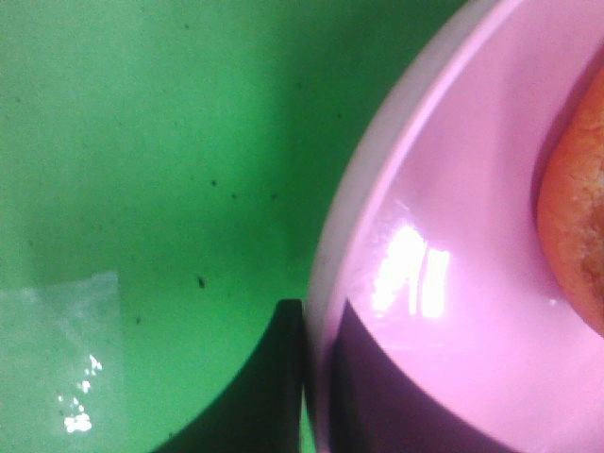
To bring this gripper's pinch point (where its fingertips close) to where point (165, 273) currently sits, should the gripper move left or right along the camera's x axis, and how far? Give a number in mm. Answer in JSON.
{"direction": "left", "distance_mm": 40}

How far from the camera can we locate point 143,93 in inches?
4.79

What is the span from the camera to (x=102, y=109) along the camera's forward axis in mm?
121

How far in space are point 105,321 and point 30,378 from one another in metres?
0.03

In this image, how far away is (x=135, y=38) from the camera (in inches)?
4.60

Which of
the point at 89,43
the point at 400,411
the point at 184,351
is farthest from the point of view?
the point at 184,351

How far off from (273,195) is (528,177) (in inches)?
2.94

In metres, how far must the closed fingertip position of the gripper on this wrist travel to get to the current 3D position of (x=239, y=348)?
0.04

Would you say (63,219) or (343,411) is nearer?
(343,411)

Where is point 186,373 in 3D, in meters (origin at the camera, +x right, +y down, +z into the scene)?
(-0.037, 0.052, 0.150)

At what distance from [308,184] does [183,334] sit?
0.06 m

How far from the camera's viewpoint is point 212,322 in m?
0.15

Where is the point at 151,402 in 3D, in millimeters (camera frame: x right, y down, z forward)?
(-48, 61, 151)

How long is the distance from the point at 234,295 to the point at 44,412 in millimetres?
66

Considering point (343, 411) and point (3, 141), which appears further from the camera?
point (3, 141)

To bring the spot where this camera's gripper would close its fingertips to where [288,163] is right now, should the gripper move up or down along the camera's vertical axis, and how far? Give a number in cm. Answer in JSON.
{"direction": "up", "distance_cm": 4.5}

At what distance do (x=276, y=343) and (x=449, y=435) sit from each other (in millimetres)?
37

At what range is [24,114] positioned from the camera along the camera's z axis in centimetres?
11.6

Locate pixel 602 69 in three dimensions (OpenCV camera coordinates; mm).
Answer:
(81, -38, 129)

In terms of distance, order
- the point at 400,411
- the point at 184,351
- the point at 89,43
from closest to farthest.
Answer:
1. the point at 400,411
2. the point at 89,43
3. the point at 184,351

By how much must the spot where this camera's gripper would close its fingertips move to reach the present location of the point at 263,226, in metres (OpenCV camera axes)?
(-0.012, -0.026, 0.021)

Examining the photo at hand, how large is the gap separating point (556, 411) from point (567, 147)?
9.5 centimetres

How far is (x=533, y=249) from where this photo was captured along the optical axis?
146 millimetres

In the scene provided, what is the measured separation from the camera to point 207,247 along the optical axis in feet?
0.46

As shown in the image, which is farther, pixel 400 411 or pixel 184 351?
pixel 184 351

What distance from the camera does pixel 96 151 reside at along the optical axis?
12.3 cm

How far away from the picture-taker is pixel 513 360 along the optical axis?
0.15 m
